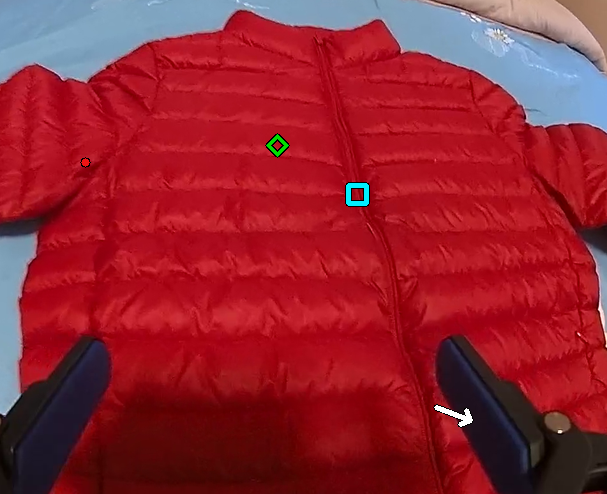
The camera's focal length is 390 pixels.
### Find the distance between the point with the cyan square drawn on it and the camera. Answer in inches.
10.5

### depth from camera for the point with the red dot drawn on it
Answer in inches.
9.2

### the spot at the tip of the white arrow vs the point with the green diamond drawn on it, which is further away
point with the green diamond drawn on it

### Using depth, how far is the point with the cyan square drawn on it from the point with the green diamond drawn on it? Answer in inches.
2.7

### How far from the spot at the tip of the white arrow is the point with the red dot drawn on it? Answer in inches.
10.3

